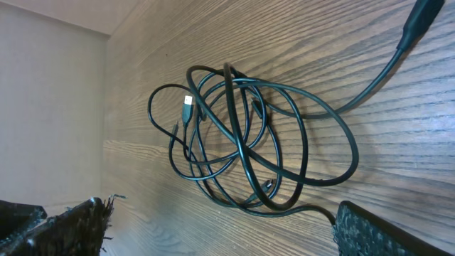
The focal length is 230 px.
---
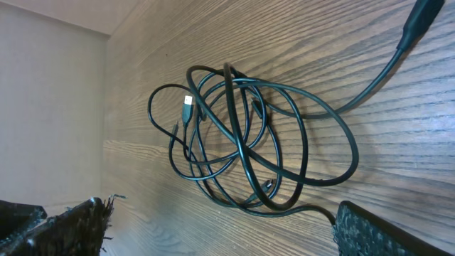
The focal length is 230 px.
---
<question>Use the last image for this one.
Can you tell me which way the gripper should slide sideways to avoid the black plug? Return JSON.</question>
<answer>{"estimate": "left"}</answer>
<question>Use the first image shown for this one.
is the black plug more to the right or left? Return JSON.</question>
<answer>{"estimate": "right"}</answer>
